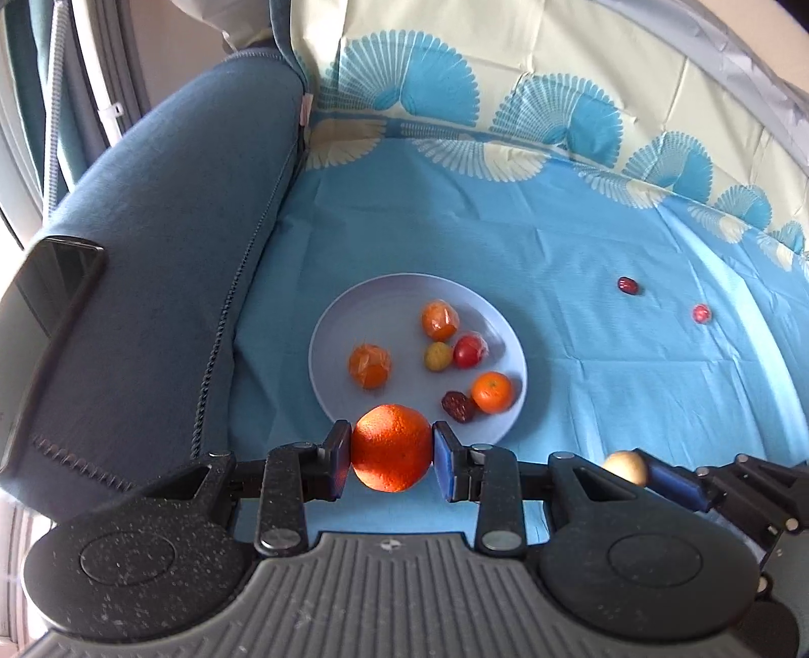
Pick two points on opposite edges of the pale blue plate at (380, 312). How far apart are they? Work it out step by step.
Actual span ~ 20.1 cm
Opposite edges: (312, 336), (526, 373)
Apparent span = sqrt((526 - 312)**2 + (373 - 336)**2) = 217 px
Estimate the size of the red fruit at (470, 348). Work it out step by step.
Actual span ~ 3.5 cm
Opposite edges: (455, 364), (482, 337)
Apparent span = sqrt((482 - 455)**2 + (364 - 337)**2) = 38 px
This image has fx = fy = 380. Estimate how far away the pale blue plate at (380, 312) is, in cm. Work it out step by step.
Depth = focal length * actual span / apparent span = 380 * 20.1 / 217 = 35.2 cm
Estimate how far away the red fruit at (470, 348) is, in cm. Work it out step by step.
Depth = focal length * actual span / apparent span = 380 * 3.5 / 38 = 35.0 cm
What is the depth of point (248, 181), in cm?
36.7
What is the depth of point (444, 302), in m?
0.366
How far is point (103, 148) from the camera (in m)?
0.556
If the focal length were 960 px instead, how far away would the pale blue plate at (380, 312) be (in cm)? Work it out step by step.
Depth = focal length * actual span / apparent span = 960 * 20.1 / 217 = 88.9 cm
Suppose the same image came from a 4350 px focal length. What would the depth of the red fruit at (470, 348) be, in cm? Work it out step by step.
Depth = focal length * actual span / apparent span = 4350 * 3.5 / 38 = 400.7 cm
